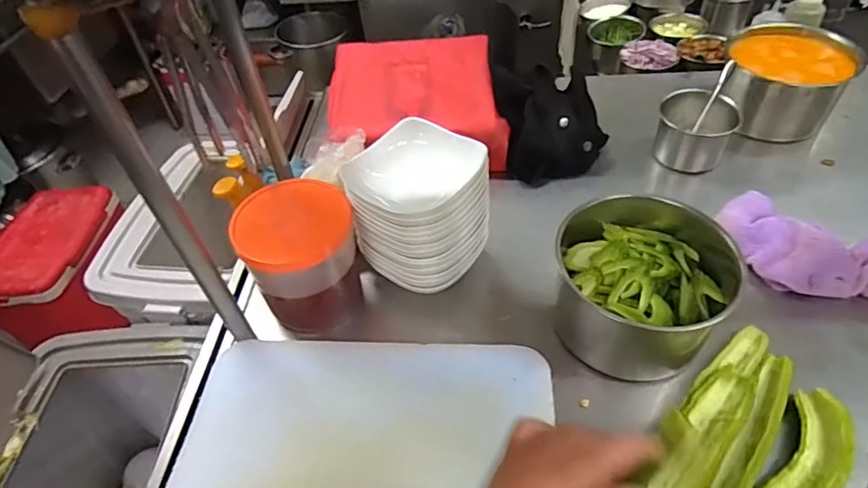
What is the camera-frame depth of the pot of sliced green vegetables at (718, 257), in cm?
63.2
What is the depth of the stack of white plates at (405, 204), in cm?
66.8
